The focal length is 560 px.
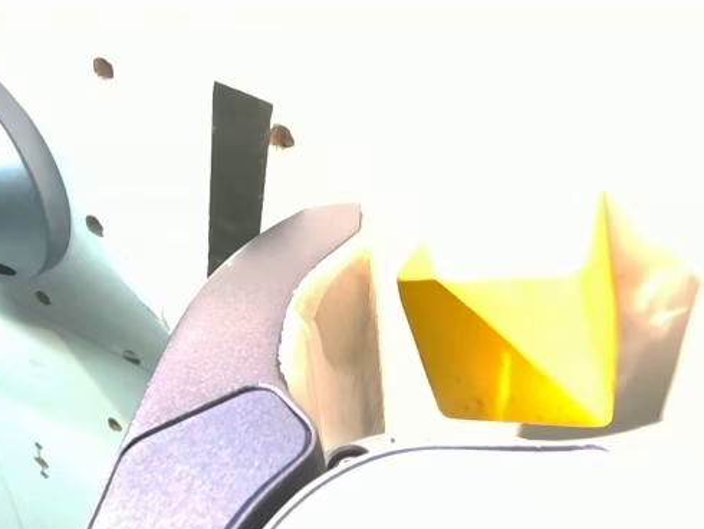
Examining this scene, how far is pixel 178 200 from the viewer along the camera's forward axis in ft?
0.643

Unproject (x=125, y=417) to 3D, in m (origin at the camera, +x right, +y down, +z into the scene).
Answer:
(-0.118, 0.080, 0.296)

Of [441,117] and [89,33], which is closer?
[441,117]

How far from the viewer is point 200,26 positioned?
157 mm

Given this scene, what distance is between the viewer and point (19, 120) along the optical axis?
0.203 metres

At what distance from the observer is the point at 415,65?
137mm

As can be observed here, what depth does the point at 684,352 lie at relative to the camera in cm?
14.4

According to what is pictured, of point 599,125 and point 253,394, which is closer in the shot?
point 253,394

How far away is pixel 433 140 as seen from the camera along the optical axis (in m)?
0.145

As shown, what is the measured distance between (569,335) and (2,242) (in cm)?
21.2

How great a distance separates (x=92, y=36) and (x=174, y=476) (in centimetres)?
15.7

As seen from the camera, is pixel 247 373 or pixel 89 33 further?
pixel 89 33

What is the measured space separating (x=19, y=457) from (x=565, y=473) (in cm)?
43.4

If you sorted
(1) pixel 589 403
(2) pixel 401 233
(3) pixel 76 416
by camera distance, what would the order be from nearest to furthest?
(1) pixel 589 403 < (2) pixel 401 233 < (3) pixel 76 416

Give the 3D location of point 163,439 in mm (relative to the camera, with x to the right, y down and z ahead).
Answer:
(-23, 21, 70)

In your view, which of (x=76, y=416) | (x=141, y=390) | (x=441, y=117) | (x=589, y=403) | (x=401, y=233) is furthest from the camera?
(x=76, y=416)

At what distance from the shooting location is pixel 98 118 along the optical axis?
7.56 inches

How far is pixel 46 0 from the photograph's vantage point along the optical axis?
0.175 m

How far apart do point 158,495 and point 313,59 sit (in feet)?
0.383

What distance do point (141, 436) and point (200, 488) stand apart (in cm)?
1.3

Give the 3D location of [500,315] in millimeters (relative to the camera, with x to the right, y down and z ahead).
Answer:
(30, 10, 112)

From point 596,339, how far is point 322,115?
9.2 cm

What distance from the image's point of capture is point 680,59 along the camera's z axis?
0.113m
